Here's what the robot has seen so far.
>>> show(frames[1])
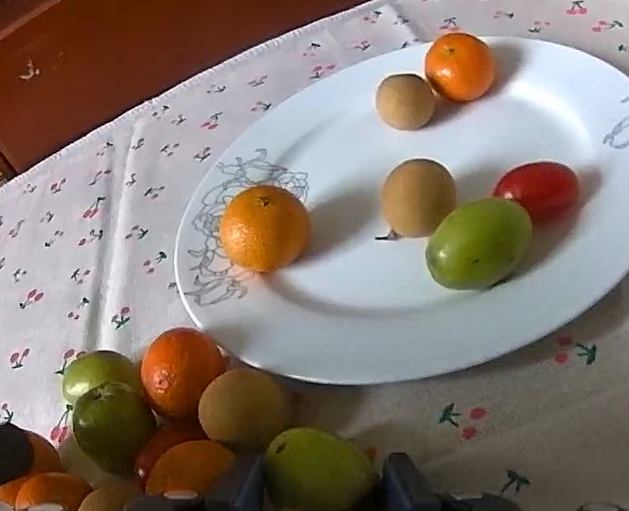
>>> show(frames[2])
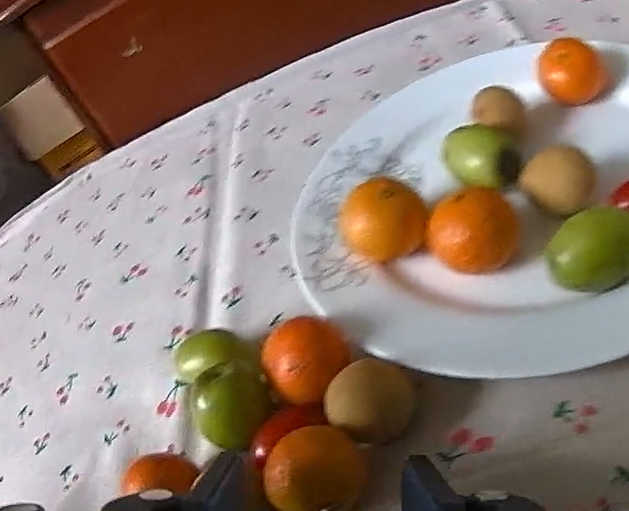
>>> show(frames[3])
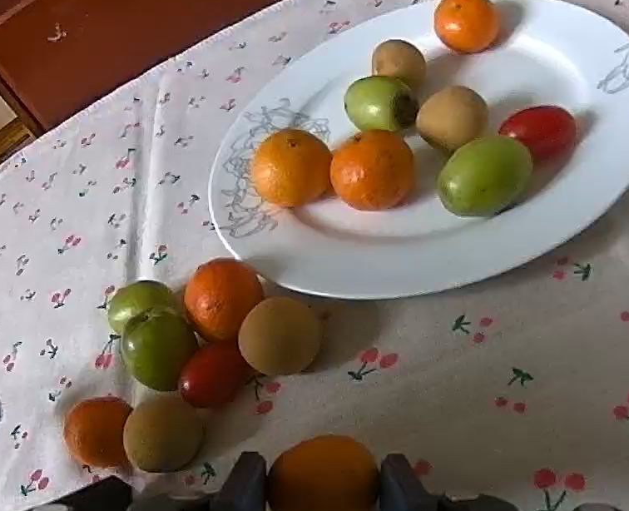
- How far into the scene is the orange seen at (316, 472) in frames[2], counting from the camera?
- 16.6 centimetres
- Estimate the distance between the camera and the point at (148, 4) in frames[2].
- 39.4 centimetres
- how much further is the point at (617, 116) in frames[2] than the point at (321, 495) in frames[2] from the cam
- 8.9 centimetres
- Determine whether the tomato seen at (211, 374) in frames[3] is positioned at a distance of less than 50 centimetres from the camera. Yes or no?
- yes
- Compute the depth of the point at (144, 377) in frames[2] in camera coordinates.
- 27.3 centimetres
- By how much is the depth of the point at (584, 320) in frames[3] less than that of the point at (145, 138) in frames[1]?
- 21.2 centimetres
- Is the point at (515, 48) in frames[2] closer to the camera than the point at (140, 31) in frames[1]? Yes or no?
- yes
